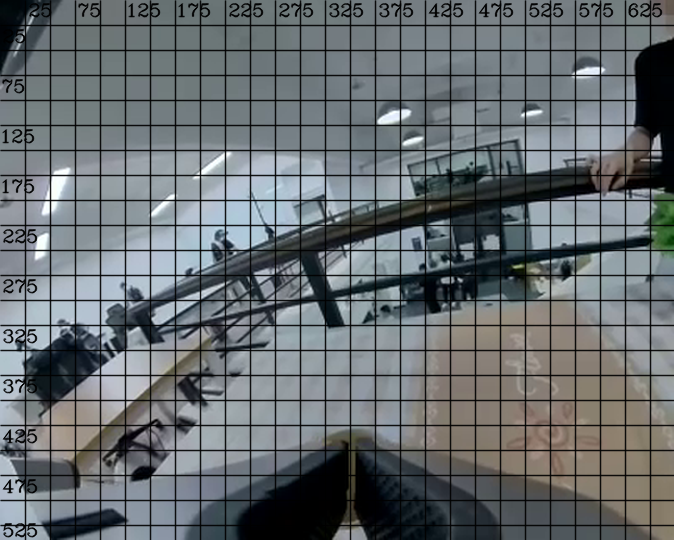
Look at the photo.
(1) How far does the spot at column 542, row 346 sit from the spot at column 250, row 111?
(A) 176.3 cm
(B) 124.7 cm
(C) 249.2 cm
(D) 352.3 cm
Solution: (D)
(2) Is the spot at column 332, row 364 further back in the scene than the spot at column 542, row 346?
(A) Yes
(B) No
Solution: (A)
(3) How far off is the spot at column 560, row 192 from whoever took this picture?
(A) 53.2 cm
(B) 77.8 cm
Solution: (A)
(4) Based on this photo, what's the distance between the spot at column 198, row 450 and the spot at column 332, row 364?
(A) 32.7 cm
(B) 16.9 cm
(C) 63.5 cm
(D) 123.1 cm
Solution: (A)
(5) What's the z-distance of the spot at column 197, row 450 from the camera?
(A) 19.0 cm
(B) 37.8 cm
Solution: (B)
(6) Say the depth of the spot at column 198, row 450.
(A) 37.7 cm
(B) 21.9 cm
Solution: (A)
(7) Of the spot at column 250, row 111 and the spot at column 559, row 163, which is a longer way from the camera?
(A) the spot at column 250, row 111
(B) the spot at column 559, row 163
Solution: (B)
